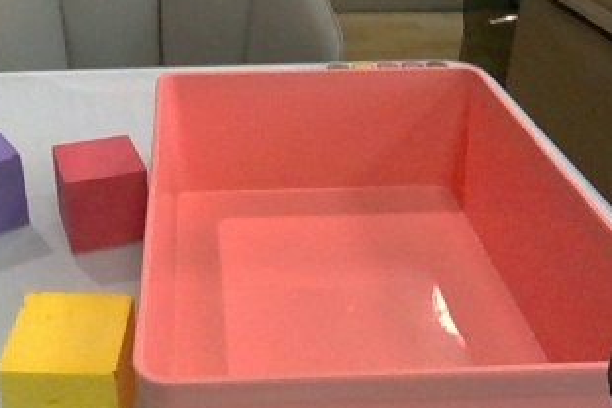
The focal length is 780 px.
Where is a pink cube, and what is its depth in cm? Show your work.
Location: (101, 175)
Endpoints: (95, 139), (110, 246)
Apparent size = sqrt((110 - 95)^2 + (246 - 139)^2) = 108 px
Actual size: about 8.0 cm
Depth = focal length * actual size / apparent size = 780 * 8.0 / 108 = 57.8 cm
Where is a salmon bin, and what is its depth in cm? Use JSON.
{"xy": [393, 293], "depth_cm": 52.3}
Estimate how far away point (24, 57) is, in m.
1.005
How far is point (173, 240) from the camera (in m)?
0.566
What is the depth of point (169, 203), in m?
0.538
